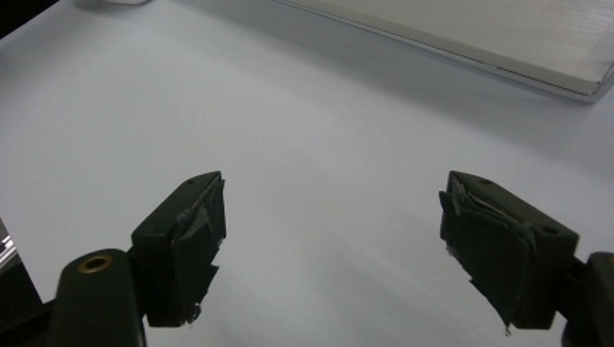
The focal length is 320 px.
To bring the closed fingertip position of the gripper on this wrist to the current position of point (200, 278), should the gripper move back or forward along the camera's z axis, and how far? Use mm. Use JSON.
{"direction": "back", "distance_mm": 35}

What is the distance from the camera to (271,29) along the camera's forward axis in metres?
0.282

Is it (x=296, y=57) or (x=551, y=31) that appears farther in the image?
(x=296, y=57)

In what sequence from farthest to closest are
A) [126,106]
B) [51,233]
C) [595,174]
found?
[126,106] > [51,233] > [595,174]

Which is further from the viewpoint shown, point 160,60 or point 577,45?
point 160,60

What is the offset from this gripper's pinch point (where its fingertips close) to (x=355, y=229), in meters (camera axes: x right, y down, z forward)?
(0.019, 0.023, 0.065)

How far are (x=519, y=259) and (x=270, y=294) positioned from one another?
131 millimetres

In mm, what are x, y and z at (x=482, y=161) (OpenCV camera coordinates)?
(101, -7, 178)

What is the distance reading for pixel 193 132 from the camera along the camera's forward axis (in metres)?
0.243

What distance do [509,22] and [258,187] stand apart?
0.195 m

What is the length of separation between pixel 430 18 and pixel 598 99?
11.2 centimetres

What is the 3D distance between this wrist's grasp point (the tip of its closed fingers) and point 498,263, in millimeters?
55

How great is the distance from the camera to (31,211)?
9.47 inches

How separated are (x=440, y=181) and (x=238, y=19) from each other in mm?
242

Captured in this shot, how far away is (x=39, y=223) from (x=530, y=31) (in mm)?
365

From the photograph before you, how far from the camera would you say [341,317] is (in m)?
0.157

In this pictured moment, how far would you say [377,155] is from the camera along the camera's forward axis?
0.197 meters

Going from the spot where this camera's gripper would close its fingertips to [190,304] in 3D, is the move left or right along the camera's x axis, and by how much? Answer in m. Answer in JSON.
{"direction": "left", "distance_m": 0.036}

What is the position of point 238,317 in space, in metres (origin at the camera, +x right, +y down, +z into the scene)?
(-0.036, 0.077, 0.169)

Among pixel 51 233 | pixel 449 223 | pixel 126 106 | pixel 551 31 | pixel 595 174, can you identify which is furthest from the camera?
pixel 126 106

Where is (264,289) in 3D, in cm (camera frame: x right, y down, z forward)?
(-2.3, 6.4, 17.3)

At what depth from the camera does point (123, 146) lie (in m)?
0.253

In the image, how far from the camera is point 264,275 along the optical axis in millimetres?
177

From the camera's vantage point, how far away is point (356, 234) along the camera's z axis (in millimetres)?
176

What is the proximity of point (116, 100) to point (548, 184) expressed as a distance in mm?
329

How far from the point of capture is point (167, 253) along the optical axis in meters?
0.066

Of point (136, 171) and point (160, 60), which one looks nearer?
point (136, 171)
